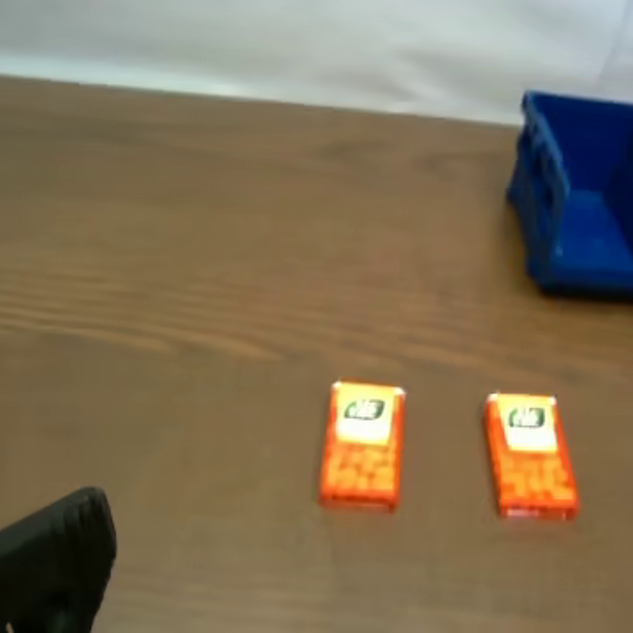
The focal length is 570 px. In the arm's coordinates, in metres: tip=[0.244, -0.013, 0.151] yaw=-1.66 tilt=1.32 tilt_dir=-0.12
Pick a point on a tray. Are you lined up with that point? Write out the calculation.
Tray: pixel (538, 203)
Going straight down, the gripper lands: below the picture
Offset right in the picture ≈ 0.102 m
Offset up in the picture ≈ 0.297 m
Picture right, in the arm's axes = (cos(yaw), sin(yaw)) = (cos(-1.66), sin(-1.66)) = (-0.089, -0.996)
Picture up, in the arm's axes = (-sin(yaw), cos(yaw)) = (0.996, -0.089)
Move = offset right × picture right + offset up × picture up = 0.102 × (-0.089, -0.996) + 0.297 × (0.996, -0.089) = (0.287, -0.128) m
Goal = tip + move = (0.244, -0.013) + (0.287, -0.128) = (0.531, -0.141) m
Length of the move = √(0.287² + (-0.128)²) = 0.314 m
Lined up (within 0.02 m)? 0.314 ≥ 0.02, so no
